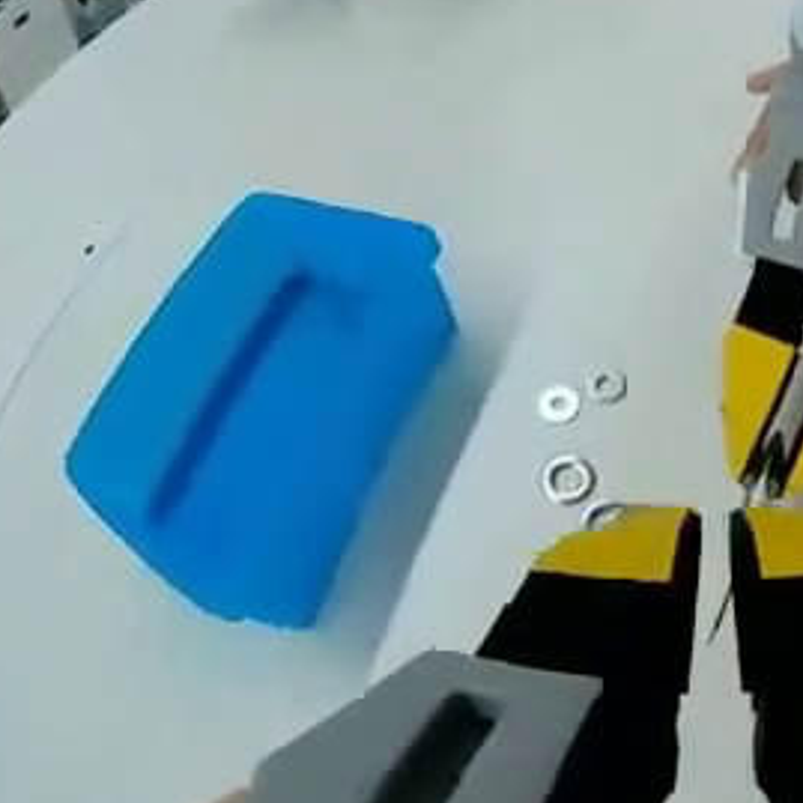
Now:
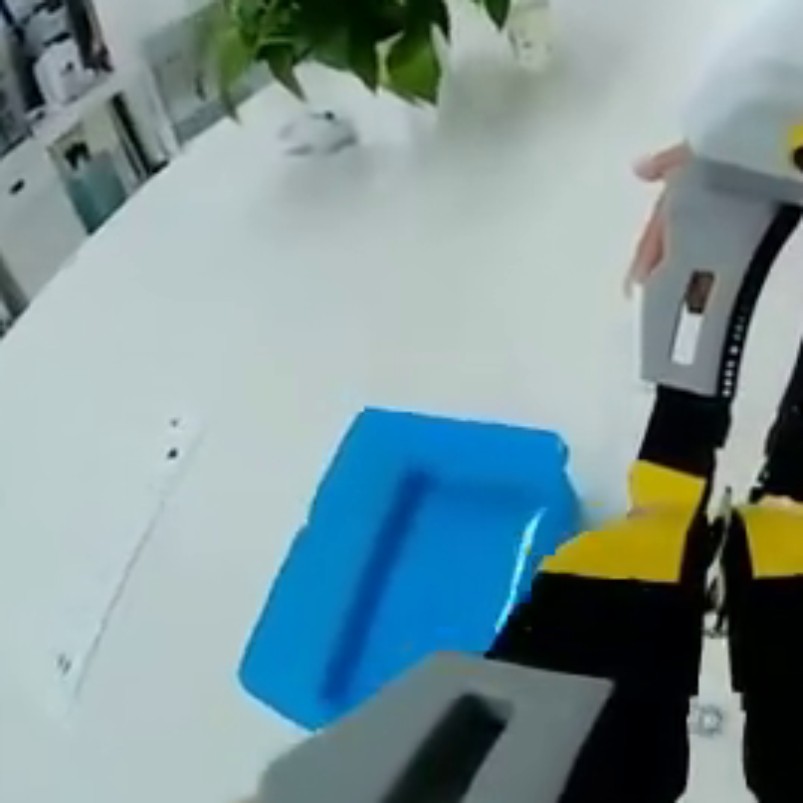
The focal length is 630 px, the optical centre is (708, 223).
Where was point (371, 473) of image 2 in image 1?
[247, 264]
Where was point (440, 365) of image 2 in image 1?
[359, 170]
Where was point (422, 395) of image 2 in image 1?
[333, 198]
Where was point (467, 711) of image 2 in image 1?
on the gripper
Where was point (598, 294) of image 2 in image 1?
[539, 113]
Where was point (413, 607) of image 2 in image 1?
[262, 418]
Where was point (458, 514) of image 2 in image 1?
[331, 322]
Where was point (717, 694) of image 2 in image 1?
hidden
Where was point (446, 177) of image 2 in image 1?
out of view
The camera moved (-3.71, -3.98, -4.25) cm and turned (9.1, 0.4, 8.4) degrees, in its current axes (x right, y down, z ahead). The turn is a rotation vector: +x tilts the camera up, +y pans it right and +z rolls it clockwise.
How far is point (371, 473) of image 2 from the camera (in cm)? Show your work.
In image 1: (247, 264)
Lens distortion: too large to triangulate
Estimated depth ≈ 27.8 cm
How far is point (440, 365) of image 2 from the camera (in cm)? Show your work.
In image 1: (359, 170)
Lens distortion: too large to triangulate
Estimated depth ≈ 37.9 cm
